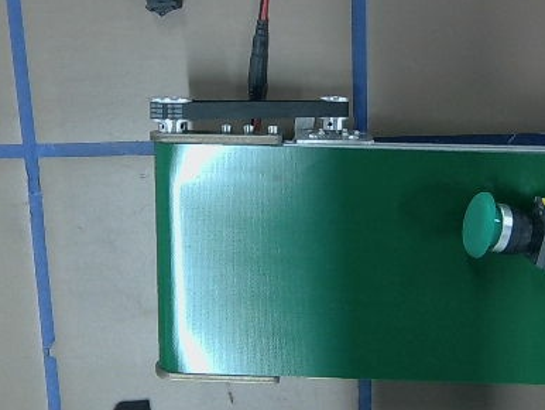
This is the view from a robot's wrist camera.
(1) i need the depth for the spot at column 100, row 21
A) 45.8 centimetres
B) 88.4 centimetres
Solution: A
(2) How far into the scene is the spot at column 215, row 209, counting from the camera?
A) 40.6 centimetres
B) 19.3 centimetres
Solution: A
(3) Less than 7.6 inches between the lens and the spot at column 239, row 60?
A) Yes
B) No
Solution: B
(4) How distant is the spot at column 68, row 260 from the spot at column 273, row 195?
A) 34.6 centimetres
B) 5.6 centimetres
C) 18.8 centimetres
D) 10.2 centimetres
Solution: C
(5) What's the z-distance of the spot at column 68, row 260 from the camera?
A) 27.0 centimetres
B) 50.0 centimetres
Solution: B
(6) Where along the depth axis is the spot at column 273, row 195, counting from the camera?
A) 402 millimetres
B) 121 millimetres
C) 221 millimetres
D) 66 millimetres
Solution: A
